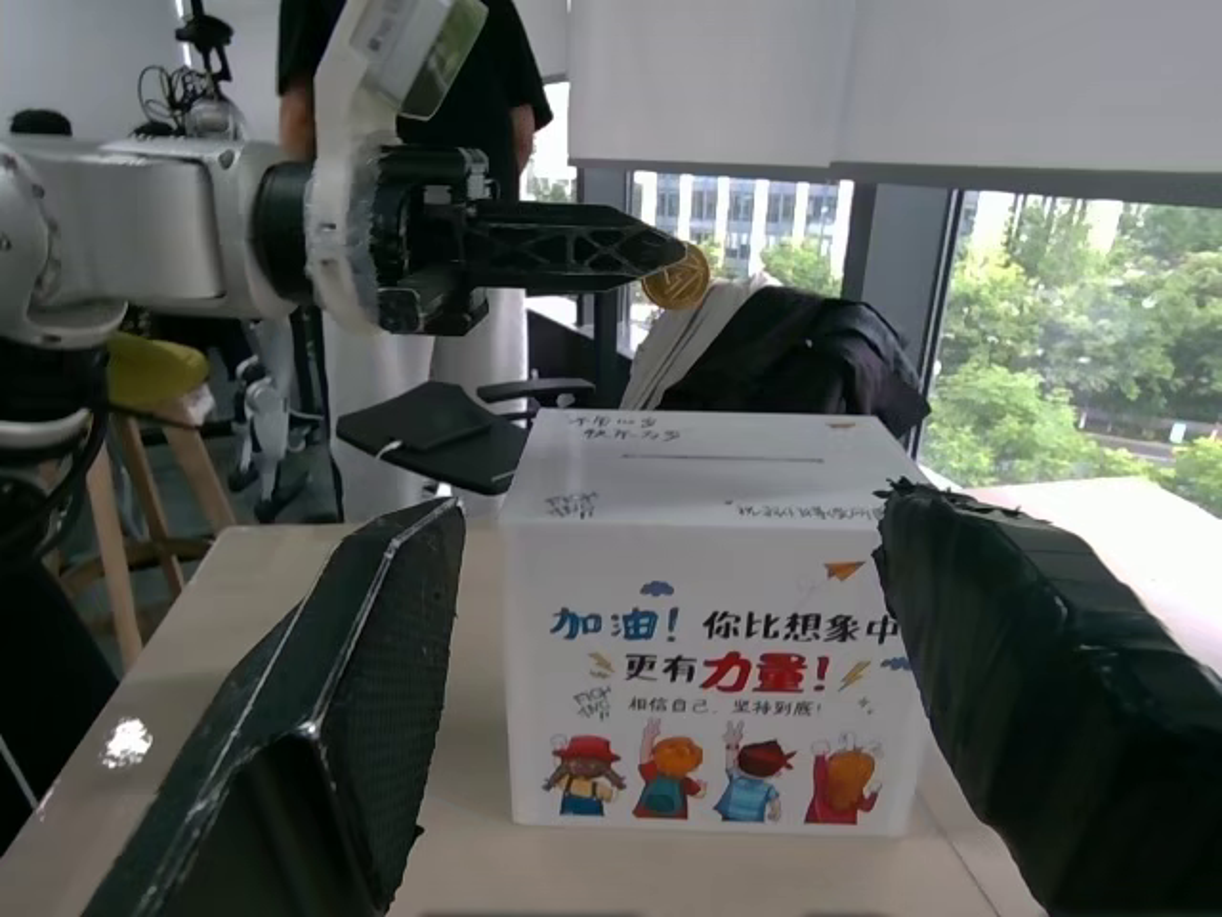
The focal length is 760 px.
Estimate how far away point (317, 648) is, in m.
0.07
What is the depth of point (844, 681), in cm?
26.7
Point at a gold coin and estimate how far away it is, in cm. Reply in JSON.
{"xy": [680, 285], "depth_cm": 26.1}
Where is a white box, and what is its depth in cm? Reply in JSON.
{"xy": [694, 597], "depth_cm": 25.7}
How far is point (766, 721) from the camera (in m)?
0.28
